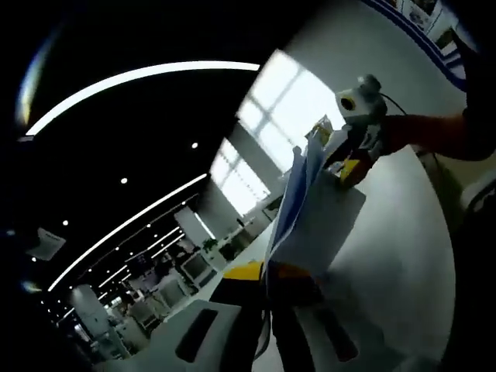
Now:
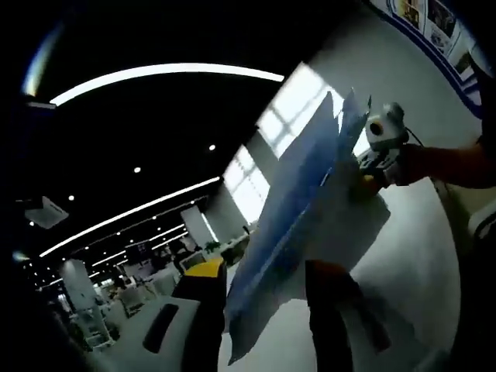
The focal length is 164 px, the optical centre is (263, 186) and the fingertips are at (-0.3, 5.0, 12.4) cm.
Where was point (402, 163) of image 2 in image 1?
[384, 137]
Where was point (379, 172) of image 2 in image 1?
[363, 153]
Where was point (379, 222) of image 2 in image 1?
[355, 208]
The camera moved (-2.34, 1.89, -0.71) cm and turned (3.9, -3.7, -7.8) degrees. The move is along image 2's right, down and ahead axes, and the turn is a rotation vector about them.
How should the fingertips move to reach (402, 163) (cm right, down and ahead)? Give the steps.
Same point in image 1: (384, 137)
Lens distortion: too large to triangulate
Depth: about 19.0 cm
Right of the camera: about 22.4 cm
Down from the camera: about -3.8 cm
Offset = (right, down, depth) - fingertips = (22.4, -3.8, 19.0) - (-0.3, 5.0, 12.4) = (22.7, -8.8, 6.6) cm
Is that point where the fingertips would close? no
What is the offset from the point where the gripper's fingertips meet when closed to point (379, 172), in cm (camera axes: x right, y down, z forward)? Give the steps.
Same point in image 1: (363, 153)
Lens distortion: too large to triangulate
Depth: about 20.6 cm
Right of the camera: about 17.9 cm
Down from the camera: about -2.2 cm
Offset = (right, down, depth) - fingertips = (17.9, -2.2, 20.6) - (-0.3, 5.0, 12.4) = (18.2, -7.2, 8.2) cm
Is that point where the fingertips would close? no
